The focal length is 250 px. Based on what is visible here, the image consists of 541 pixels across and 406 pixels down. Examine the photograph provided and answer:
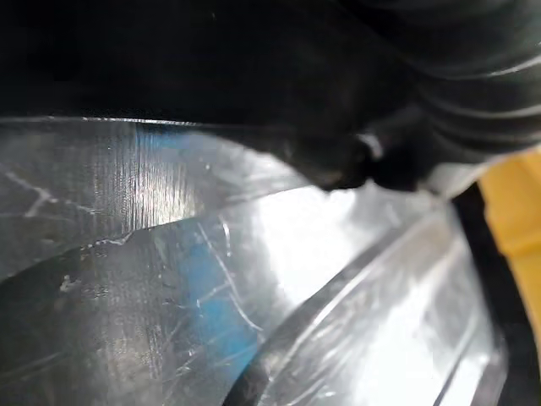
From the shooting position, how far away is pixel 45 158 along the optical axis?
79 mm

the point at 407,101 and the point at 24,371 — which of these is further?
the point at 407,101

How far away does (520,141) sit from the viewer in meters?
0.090

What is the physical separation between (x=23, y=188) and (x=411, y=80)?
5.15 inches

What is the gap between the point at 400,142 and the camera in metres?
0.127

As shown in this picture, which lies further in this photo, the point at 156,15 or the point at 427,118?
the point at 427,118

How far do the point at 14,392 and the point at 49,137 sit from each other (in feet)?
0.243

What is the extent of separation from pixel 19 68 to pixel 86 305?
74 mm

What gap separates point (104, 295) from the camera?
8.1 cm

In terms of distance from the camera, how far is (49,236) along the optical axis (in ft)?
0.249

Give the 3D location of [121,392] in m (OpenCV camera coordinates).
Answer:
(-0.051, 0.058, 0.082)

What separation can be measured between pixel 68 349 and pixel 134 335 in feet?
0.057

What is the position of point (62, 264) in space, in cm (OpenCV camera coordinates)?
(-6.5, 1.6, 7.7)

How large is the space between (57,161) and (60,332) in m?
0.052

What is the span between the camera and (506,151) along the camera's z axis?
10.3cm

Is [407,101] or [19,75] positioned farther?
[407,101]

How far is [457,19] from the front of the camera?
0.221 feet

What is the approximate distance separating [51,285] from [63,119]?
5.4 centimetres

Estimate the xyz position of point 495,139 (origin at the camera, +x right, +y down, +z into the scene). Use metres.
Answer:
(0.081, -0.027, 0.097)

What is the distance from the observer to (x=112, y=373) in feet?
0.265

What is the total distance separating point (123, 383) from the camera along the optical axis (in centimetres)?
8.2
